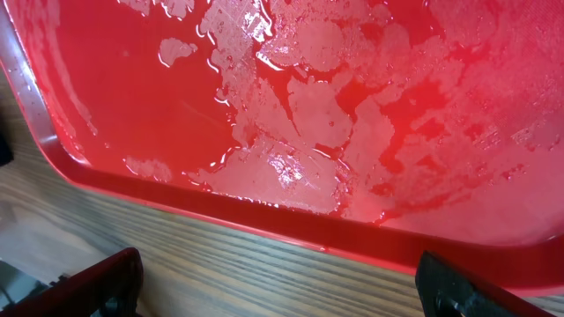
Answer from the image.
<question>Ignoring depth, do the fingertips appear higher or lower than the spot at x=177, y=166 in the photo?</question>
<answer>Lower</answer>
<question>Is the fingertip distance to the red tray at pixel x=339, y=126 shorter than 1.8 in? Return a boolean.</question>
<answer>False</answer>
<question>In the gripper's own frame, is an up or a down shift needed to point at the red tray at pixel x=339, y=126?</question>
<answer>Up</answer>
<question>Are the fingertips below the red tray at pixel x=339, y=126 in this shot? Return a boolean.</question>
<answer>True</answer>
